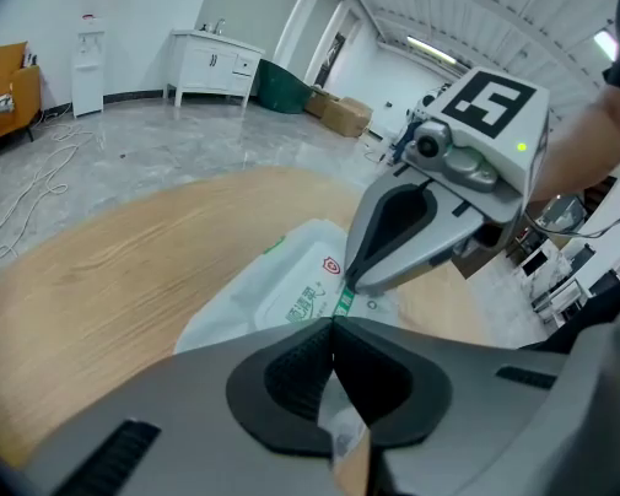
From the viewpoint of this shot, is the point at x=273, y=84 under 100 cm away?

No

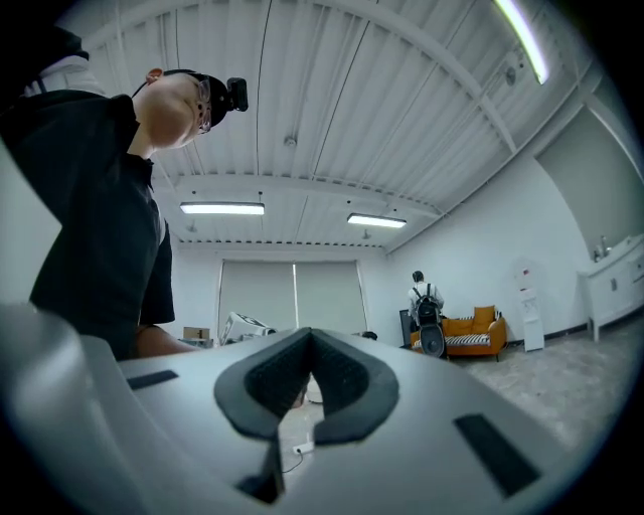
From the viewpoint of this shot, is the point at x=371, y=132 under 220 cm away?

Yes

